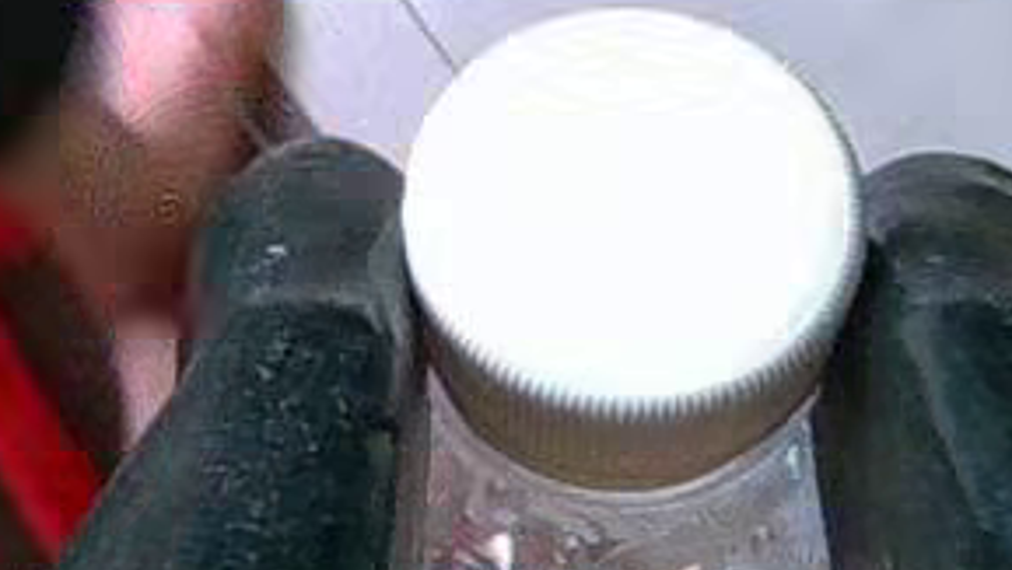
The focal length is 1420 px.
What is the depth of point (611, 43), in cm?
9.1
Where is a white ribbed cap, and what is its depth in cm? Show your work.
Position in the image: (635, 250)
Endpoints: (632, 12), (632, 487)
Span in the image = 487 - 12 = 475 px
Real span ≈ 3.0 cm
Distance from the camera = focal length × real span / span in the image = 1420 × 3.0 / 475 = 9.0 cm
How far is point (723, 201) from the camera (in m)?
0.085
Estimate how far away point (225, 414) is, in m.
0.066
